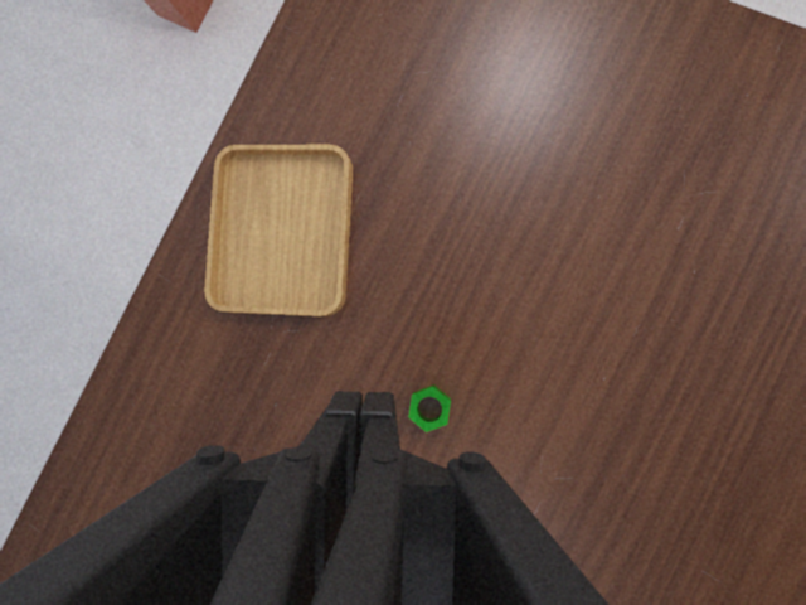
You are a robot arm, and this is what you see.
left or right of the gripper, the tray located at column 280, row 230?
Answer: left
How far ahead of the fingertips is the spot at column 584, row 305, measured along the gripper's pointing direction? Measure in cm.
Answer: 25.3 cm
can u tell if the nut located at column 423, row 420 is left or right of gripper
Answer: right
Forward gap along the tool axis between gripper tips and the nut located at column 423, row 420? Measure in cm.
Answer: 23.7 cm
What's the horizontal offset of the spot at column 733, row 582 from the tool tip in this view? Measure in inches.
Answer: 10.4 in to the right
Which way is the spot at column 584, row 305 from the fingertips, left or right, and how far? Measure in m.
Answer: 0.161 m to the right
